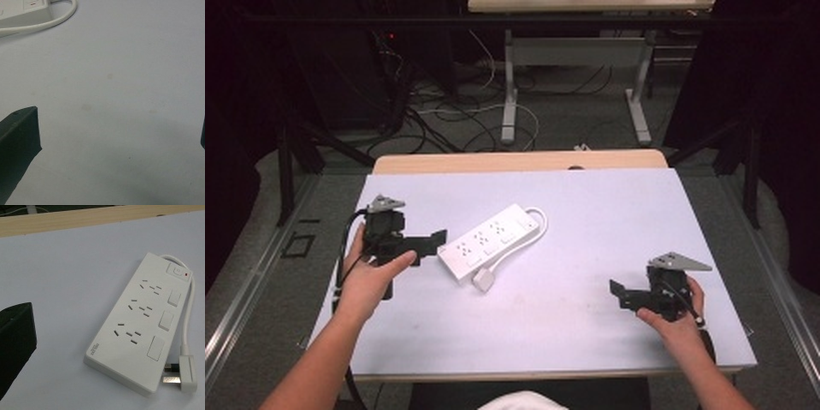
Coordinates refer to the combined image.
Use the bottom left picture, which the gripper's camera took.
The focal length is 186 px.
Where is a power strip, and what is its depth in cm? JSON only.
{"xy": [141, 320], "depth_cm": 23.8}
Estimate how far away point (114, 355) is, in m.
0.208
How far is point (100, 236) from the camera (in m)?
0.363
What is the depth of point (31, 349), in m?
0.084
